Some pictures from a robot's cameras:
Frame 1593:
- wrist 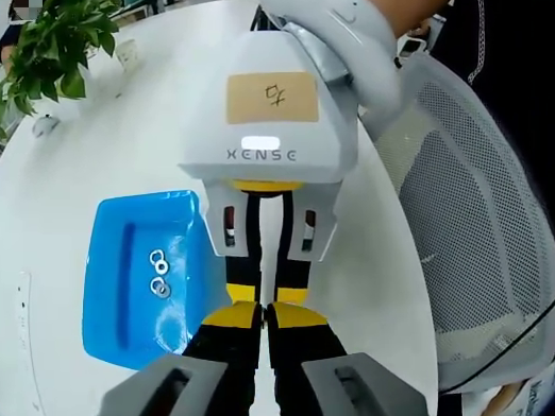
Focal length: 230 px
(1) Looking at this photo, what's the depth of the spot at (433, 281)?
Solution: It's roughly 26.8 cm from the lens.
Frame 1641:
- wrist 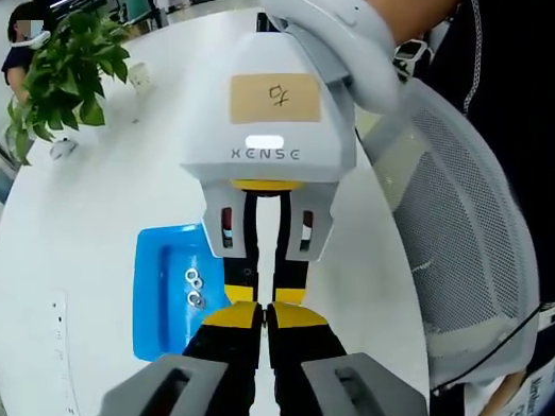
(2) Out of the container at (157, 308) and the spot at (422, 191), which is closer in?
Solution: It's the container at (157, 308).
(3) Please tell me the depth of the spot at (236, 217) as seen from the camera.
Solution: Around 13.8 cm.
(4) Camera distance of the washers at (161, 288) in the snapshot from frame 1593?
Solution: Somewhere near 20.2 cm.
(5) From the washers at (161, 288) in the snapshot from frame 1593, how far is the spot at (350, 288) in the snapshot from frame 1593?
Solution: Around 19.7 cm.
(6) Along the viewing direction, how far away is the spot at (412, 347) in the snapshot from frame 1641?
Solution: Somewhere near 22.0 cm.
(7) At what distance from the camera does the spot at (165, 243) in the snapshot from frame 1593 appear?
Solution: Approximately 22.6 cm.
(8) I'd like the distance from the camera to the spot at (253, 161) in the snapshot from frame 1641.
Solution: About 6.1 cm.
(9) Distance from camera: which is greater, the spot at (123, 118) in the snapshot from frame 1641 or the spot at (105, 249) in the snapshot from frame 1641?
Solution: The spot at (123, 118) in the snapshot from frame 1641 is further.
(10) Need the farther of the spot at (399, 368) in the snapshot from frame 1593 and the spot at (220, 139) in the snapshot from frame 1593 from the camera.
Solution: The spot at (399, 368) in the snapshot from frame 1593, by depth.
